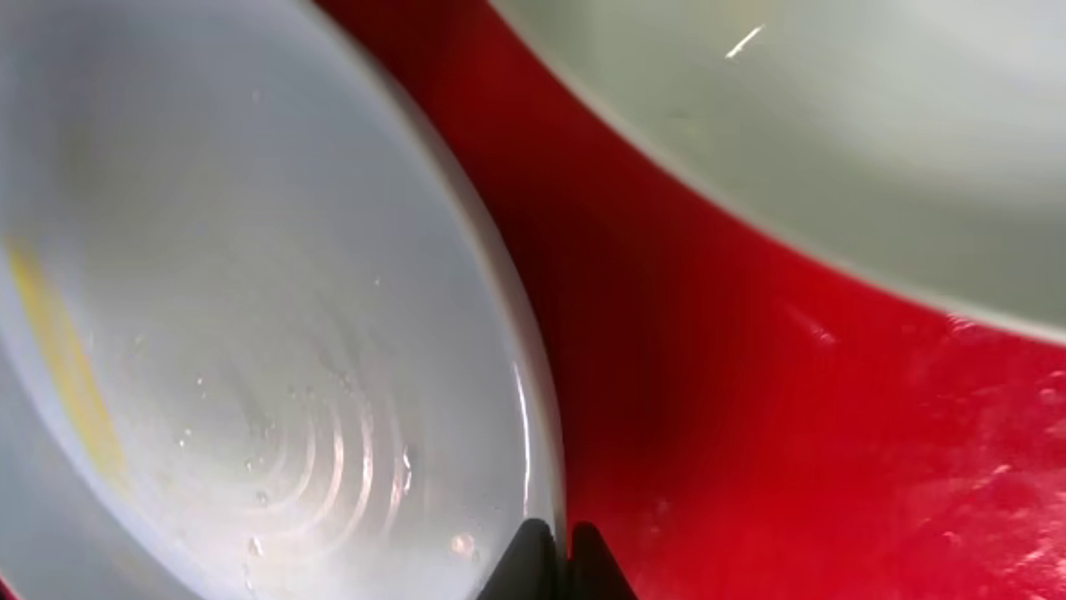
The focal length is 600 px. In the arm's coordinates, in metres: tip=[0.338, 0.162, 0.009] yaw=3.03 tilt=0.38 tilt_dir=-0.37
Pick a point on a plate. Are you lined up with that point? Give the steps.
Plate: at (249, 370)
Going straight down, the gripper lands at: (587, 497)
Gap right in the image ≈ -0.068 m
Gap up in the image ≈ 0.017 m
Image right, in the arm's axes = (cos(yaw), sin(yaw)) = (cos(3.03), sin(3.03)) = (-0.994, 0.111)
Image up, in the arm's axes = (-sin(yaw), cos(yaw)) = (-0.111, -0.994)
Move = gap right * image right + gap up * image up = -0.068 * (-0.994, 0.111) + 0.017 * (-0.111, -0.994) = (0.066, -0.024) m
Target = tip + move = (0.338, 0.162) + (0.066, -0.024) = (0.404, 0.138) m
Distance to move = sqrt(0.066^2 + (-0.024)^2) = 0.070 m
Lined up (within 0.02 m)? 0.070 >= 0.02, so no
